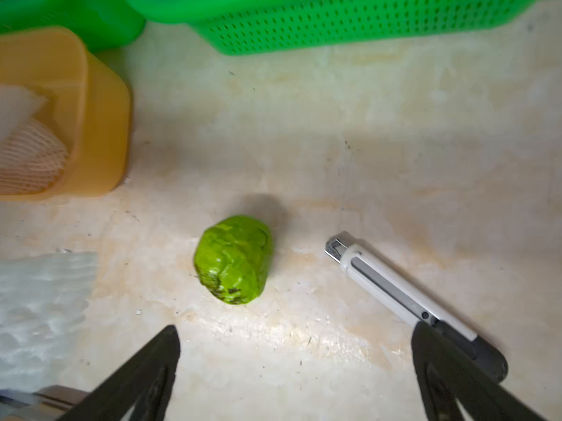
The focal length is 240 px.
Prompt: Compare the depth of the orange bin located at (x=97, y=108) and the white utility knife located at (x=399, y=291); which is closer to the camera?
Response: It looks like the white utility knife is nearer.

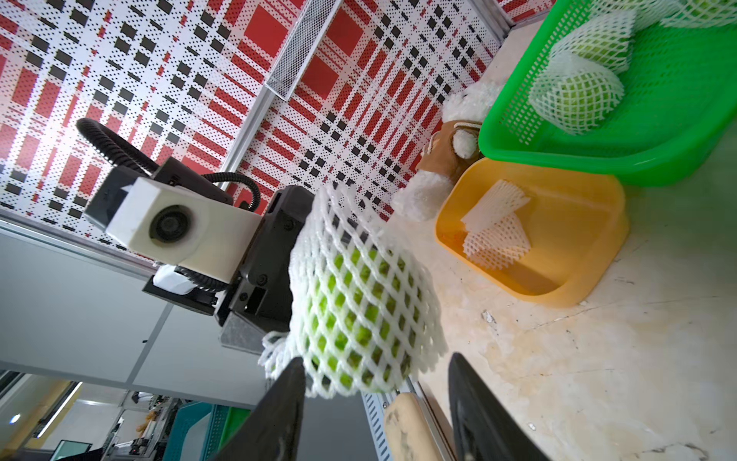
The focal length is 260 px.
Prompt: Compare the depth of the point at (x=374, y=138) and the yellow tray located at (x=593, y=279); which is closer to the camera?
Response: It looks like the yellow tray located at (x=593, y=279) is nearer.

